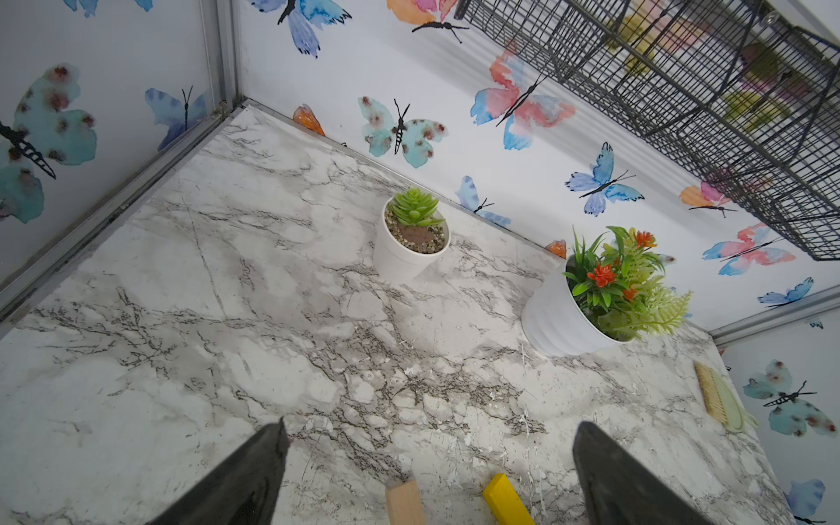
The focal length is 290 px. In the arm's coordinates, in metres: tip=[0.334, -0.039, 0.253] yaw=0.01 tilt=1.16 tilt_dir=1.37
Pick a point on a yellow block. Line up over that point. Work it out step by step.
Yellow block: at (505, 504)
Going straight down, the gripper lands at: (312, 479)
Error right in the image ≈ 0.202 m
Error up in the image ≈ -0.018 m
Image right, in the arm's axes = (cos(yaw), sin(yaw)) = (cos(0.01), sin(0.01)) = (1.000, 0.010)
Image up, in the arm's axes = (-sin(yaw), cos(yaw)) = (-0.010, 1.000)
Move = error right × image right + error up × image up = 0.202 × (1.000, 0.010) + (-0.018) × (-0.010, 1.000) = (0.202, -0.016) m
New position = tip + move = (0.334, -0.039) + (0.202, -0.016) = (0.536, -0.055) m
Length of the move = √(0.202² + (-0.016)²) = 0.203 m
Lined up before the move (within 0.02 m)? 0.203 ≥ 0.02, so no
